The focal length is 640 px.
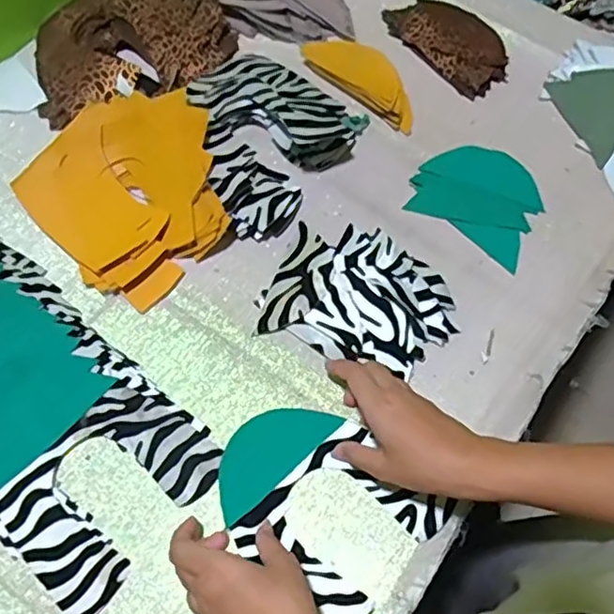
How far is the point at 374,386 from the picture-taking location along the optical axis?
1.517 ft

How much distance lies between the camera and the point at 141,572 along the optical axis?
0.47 metres

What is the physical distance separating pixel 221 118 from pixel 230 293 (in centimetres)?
17.5

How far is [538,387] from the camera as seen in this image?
1.740 feet

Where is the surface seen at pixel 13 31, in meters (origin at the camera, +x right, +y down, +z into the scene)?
(-0.306, -0.287, 0.665)

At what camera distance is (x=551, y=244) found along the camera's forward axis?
587mm

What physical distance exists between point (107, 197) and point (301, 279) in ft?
0.62

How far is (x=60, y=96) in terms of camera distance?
626 mm

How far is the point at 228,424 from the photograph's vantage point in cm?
51.3

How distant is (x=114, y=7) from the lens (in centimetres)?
66.1

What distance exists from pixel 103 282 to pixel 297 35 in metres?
0.33

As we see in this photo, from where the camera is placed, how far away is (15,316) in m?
0.54

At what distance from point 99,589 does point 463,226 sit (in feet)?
1.39

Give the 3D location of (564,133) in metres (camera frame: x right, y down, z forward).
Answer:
(0.256, -0.172, 0.632)

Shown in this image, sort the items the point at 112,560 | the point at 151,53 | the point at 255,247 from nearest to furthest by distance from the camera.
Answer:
1. the point at 112,560
2. the point at 255,247
3. the point at 151,53

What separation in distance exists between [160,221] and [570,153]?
0.40 m

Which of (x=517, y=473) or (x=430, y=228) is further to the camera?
(x=430, y=228)

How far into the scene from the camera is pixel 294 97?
1.950ft

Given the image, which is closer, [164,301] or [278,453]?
[278,453]

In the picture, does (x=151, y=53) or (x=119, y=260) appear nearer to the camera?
(x=119, y=260)

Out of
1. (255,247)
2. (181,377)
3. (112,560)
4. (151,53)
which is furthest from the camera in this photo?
(151,53)

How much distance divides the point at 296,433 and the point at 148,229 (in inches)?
8.69

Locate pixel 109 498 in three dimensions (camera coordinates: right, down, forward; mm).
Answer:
(-150, 145, 484)
